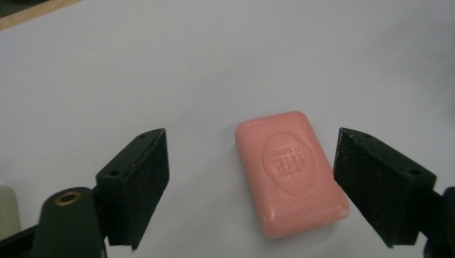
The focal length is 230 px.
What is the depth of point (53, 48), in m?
0.25
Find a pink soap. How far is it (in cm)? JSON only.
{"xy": [301, 201], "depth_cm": 13.3}
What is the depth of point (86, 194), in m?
0.07
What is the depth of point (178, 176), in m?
0.17
